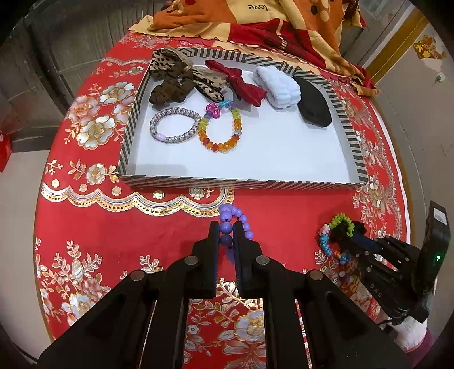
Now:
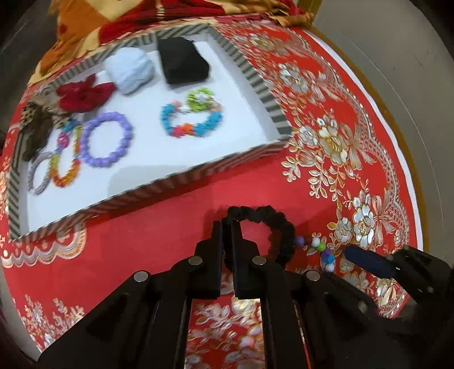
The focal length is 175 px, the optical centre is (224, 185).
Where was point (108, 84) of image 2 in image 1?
[261, 89]
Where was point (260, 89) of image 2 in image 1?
[355, 149]
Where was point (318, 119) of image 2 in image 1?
[370, 177]
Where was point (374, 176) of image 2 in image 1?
[389, 221]
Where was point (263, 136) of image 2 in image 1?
[347, 177]
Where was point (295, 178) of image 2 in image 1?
[356, 207]
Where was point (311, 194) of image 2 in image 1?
[361, 218]
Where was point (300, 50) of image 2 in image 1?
[367, 122]
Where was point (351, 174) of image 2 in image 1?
[379, 215]
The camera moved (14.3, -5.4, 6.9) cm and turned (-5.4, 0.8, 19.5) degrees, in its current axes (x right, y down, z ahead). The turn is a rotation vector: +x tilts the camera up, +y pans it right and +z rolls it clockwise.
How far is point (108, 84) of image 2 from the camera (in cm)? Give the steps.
Match in image 1: (261, 89)
Lens distortion: too large to triangulate
Depth by eye: about 15.5 cm
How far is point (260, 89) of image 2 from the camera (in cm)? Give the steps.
Match in image 1: (355, 149)
Lens distortion: too large to triangulate
Depth by eye: about 15.3 cm
